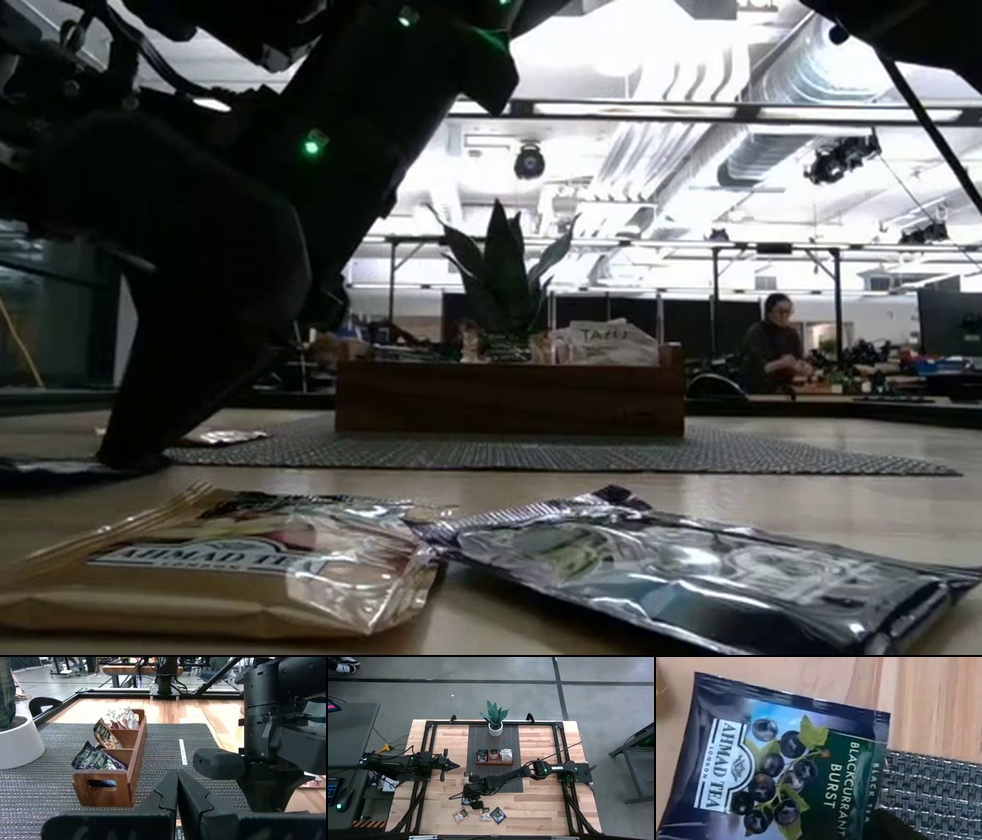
- Camera distance of the woven mat located at (948, 803)? Use a full sentence.
- The distance between the lens and the woven mat located at (948, 803) is 11.4 cm.
- Can you tell how far the spot at (718, 692) is from the camera? Tell me briefly.
- The spot at (718, 692) is at a depth of 11.7 cm.
- Can you estimate how far the counter located at (945, 688) is from the blackcurrant tea packet located at (773, 775)? Use a full sentence.
- As the crow flies, the blackcurrant tea packet located at (773, 775) to the counter located at (945, 688) is 8.2 cm.
- From where this photo was taken, how far away is the blackcurrant tea packet located at (773, 775)? Use a full sentence.
- The scene depth at the blackcurrant tea packet located at (773, 775) is 10.9 cm.
- What's the straight distance from the spot at (735, 757) over to the woven mat located at (948, 803)? Use a full sentence.
- The real-world distance between the spot at (735, 757) and the woven mat located at (948, 803) is approximately 8.5 cm.
- Checking: how far is the counter located at (945, 688) from my camera right now? Use a full sentence.
- Looking through the camera, the counter located at (945, 688) is about 12.7 cm away.
- Find the distance between the spot at (684, 706) and the camera. Use a full sentence.
- From where the picture was taken, the spot at (684, 706) is about 12.1 cm away.
- Work out how far the spot at (687, 769) is from the spot at (946, 738). Use a full sentence.
- The actual distance between the spot at (687, 769) and the spot at (946, 738) is close to 10.3 cm.
